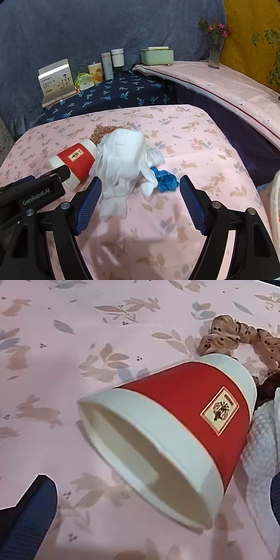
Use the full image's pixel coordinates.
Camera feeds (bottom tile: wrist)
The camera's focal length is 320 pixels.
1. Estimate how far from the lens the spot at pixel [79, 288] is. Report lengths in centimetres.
25cm
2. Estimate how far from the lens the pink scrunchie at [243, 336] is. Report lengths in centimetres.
24cm
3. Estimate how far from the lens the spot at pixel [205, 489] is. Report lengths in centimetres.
14cm
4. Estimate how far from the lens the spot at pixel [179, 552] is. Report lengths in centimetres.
15cm
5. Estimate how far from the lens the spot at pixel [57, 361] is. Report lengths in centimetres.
20cm
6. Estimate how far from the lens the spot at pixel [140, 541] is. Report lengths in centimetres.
15cm
